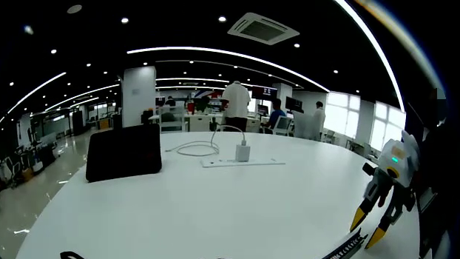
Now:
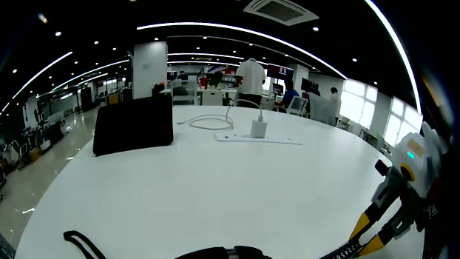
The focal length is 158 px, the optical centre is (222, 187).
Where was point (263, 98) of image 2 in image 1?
[249, 121]
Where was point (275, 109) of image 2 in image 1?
[261, 131]
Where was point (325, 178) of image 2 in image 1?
[310, 193]
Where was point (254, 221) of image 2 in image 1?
[240, 240]
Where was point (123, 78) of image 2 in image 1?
[114, 103]
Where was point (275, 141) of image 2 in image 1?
[259, 163]
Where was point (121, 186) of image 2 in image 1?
[114, 212]
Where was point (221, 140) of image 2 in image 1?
[207, 166]
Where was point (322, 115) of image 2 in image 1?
[307, 131]
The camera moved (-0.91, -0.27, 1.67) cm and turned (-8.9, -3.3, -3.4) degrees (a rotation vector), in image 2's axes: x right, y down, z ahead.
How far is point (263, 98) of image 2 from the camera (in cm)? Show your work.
In image 1: (249, 121)
Lens distortion: too large to triangulate
Depth ≈ 312.7 cm
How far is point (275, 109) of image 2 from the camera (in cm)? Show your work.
In image 1: (261, 131)
Lens distortion: too large to triangulate
Depth ≈ 319.4 cm
